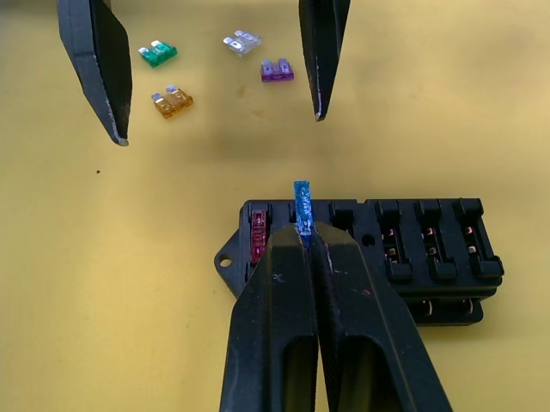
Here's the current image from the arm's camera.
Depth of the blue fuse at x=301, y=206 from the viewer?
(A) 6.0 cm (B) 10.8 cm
B

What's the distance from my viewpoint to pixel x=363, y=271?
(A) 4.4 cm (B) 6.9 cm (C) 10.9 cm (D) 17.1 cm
B

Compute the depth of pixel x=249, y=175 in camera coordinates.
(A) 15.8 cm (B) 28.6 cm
A

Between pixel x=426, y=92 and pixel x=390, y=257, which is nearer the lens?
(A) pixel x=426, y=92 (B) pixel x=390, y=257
B

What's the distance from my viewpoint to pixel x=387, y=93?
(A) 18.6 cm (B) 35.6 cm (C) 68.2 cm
A

